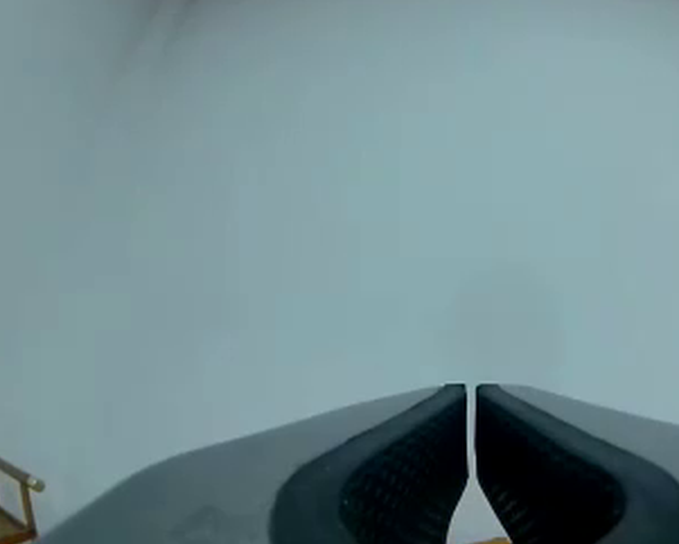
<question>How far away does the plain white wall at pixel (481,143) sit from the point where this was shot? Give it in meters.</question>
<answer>I'd say 0.749 m.</answer>
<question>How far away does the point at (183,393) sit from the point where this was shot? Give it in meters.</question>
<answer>I'd say 0.862 m.</answer>
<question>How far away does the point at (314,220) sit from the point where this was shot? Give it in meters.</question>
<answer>I'd say 0.844 m.</answer>
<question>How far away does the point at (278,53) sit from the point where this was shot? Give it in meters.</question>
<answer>I'd say 1.001 m.</answer>
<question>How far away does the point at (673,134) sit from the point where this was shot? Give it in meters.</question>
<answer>I'd say 0.572 m.</answer>
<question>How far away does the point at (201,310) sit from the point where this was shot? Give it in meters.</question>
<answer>I'd say 0.886 m.</answer>
